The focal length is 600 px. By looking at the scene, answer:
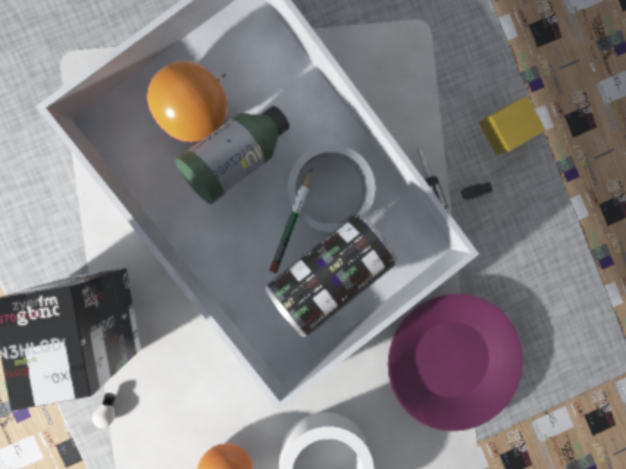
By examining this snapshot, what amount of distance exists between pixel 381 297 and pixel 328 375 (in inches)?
4.24

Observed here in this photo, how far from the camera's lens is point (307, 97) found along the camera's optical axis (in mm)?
672

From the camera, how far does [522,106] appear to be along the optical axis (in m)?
0.642

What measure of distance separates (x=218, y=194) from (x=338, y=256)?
5.39 inches

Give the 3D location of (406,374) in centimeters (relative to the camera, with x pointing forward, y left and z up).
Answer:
(67.9, -10.7, -15.9)

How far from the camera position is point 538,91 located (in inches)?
56.42

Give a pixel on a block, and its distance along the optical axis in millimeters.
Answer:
(512, 125), 642 millimeters

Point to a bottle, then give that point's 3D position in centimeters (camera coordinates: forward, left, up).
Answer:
(232, 153), at (59.8, 7.9, 8.0)

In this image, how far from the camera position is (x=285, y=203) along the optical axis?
67.5 cm

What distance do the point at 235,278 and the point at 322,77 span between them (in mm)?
245

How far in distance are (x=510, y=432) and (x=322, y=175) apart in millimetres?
1070

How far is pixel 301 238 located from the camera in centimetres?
67.7

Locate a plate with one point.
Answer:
(454, 362)

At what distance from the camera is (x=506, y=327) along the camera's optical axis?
675 mm

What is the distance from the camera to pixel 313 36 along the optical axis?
599 mm

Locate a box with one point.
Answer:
[65, 337]

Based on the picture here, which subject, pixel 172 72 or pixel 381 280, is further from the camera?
pixel 381 280

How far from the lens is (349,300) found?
588mm

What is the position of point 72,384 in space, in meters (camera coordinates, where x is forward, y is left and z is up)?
(0.503, 0.196, -0.123)
